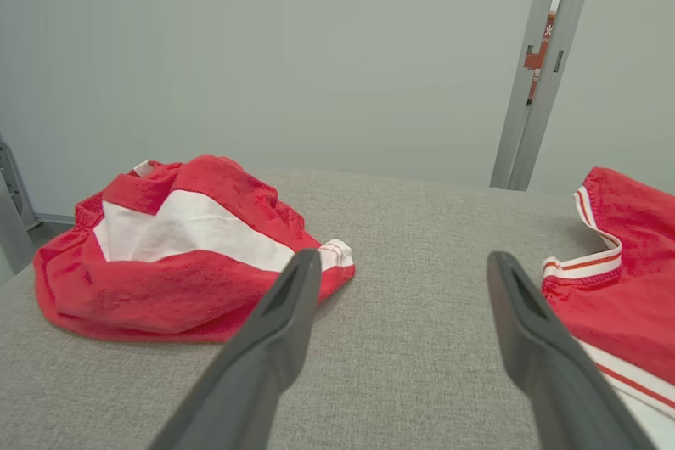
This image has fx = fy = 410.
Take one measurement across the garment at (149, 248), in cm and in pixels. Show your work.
Actual size ~ 23.1 cm
Endpoints: (41, 248), (349, 248)
Size in pixels = 349 - 41 = 308 px
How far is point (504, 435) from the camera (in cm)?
21.6
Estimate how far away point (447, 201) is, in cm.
43.5
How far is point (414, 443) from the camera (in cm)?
20.9
